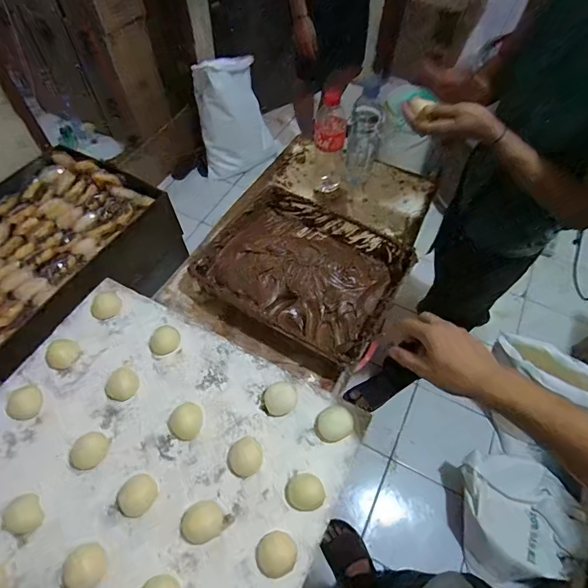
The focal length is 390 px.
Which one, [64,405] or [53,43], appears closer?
[64,405]

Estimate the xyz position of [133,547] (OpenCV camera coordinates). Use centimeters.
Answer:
(-22.6, 35.5, 54.7)

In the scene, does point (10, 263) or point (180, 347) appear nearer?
point (180, 347)

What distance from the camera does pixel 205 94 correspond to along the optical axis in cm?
198.5

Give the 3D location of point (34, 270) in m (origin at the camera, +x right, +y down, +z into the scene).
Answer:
(-0.776, -0.071, 1.164)

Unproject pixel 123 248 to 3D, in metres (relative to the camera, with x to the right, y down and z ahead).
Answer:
(-0.545, -0.146, 1.248)

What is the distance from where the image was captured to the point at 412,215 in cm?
89.4

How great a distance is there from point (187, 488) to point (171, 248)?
96.0 centimetres

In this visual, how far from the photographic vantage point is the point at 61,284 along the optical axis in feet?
3.770

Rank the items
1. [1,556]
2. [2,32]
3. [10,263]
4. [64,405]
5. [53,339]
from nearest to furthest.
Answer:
[1,556] < [64,405] < [53,339] < [10,263] < [2,32]

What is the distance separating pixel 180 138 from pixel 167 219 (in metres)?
1.067

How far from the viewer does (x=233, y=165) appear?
2.189 m

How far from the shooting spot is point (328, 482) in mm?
591

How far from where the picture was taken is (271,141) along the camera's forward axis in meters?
2.293

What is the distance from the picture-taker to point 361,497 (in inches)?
22.58

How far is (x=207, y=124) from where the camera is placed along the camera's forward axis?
6.876 feet

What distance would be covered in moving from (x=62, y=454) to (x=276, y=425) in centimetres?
33.9

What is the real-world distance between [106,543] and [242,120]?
200.1cm

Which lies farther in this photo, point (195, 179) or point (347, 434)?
point (195, 179)

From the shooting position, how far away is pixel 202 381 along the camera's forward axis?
26.68 inches

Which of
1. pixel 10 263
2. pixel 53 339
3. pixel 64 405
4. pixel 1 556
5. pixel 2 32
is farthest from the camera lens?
pixel 2 32

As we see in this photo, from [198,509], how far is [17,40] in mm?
2578

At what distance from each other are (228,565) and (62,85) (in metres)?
2.595
